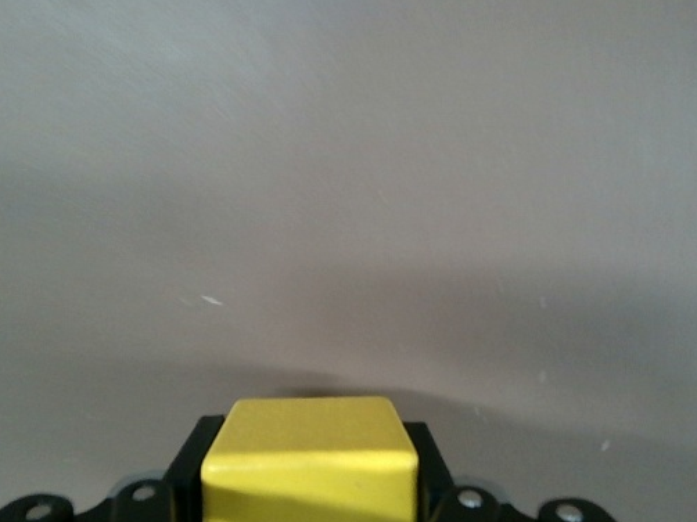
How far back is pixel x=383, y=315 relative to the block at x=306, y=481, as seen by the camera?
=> 2.5 inches
